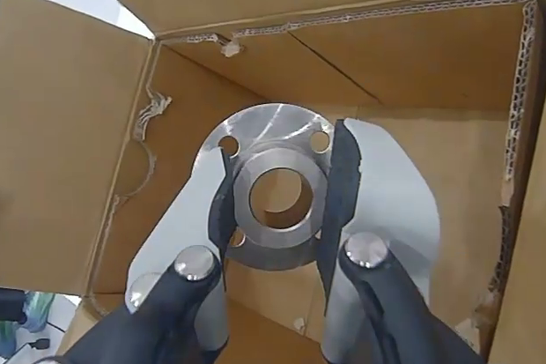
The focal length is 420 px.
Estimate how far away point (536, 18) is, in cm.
16.8
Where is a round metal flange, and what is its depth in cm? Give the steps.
Location: (268, 137)
Edge pixels: (252, 267), (271, 104)
Apparent span = sqrt((271 - 252)^2 + (267 - 104)^2) = 164 px
True span: about 5.0 cm
Distance from the camera = focal length * true span / apparent span = 420 * 5.0 / 164 = 12.8 cm
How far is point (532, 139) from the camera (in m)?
0.17
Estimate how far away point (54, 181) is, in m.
0.33
